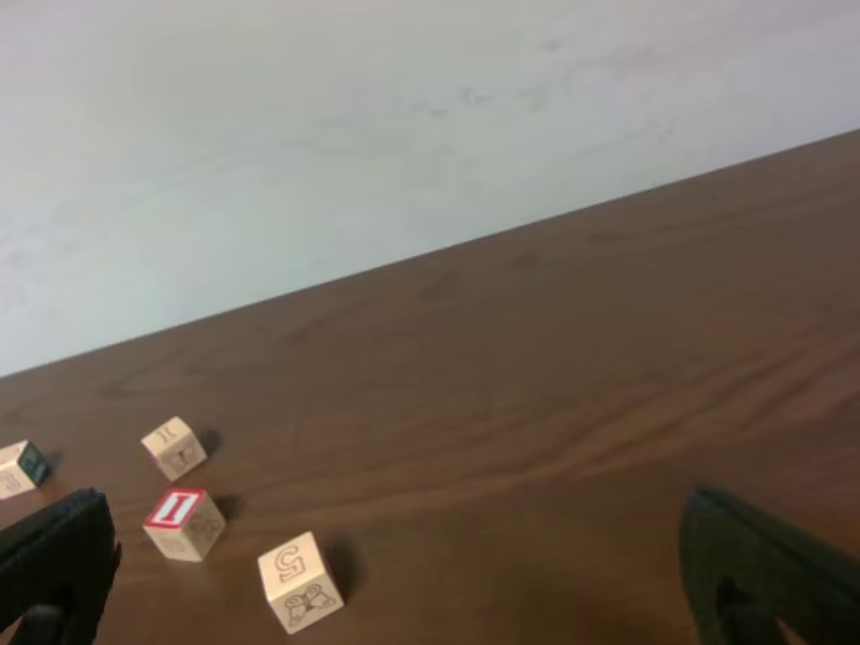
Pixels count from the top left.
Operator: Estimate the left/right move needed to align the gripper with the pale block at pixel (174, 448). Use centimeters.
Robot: Something like 15.2 cm left.
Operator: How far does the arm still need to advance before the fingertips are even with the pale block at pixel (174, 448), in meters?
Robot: 0.262 m along the approach axis.
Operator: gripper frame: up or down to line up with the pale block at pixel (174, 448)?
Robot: It's down.
